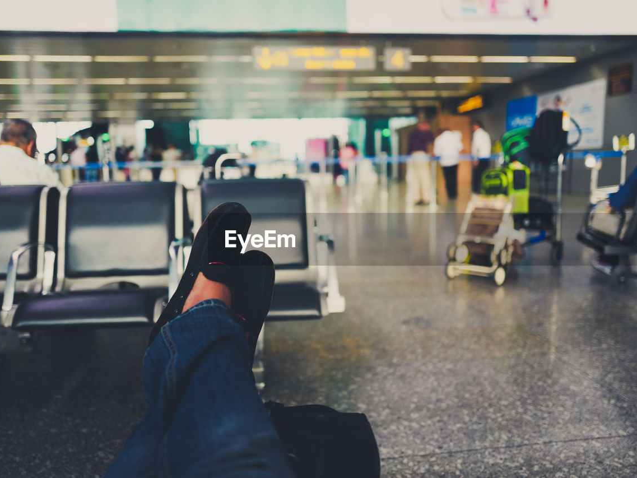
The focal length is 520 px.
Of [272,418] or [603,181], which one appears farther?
[603,181]

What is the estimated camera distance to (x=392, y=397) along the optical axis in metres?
2.26

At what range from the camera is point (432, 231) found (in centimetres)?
711

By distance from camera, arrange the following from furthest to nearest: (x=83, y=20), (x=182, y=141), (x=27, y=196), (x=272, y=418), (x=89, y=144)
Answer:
(x=182, y=141) > (x=89, y=144) > (x=83, y=20) > (x=27, y=196) > (x=272, y=418)

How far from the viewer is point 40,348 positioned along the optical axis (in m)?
2.94

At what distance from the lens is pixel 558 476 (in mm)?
1658

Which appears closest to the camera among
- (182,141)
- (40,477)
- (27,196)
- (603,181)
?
(40,477)

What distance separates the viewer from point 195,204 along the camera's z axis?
2.91 m

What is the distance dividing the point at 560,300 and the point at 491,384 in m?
1.69

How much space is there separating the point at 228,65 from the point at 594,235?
36.0 ft

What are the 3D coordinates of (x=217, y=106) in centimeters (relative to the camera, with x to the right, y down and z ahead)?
(-423, -551, 2154)

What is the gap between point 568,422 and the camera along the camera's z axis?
200 centimetres

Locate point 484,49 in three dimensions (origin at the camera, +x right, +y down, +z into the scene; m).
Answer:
(3.81, -4.37, 11.93)

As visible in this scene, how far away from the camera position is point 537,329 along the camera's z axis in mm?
3114

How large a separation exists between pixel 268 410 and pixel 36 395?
1.61 metres

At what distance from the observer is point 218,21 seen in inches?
269

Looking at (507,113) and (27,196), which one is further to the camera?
(507,113)

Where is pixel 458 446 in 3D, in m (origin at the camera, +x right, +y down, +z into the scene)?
(0.50, 0.74, 1.85)

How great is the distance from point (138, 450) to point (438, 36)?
705cm

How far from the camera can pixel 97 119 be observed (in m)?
24.7

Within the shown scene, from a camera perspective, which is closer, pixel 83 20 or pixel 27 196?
pixel 27 196

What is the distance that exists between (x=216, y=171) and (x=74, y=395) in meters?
2.46

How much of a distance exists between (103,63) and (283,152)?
15.0 m
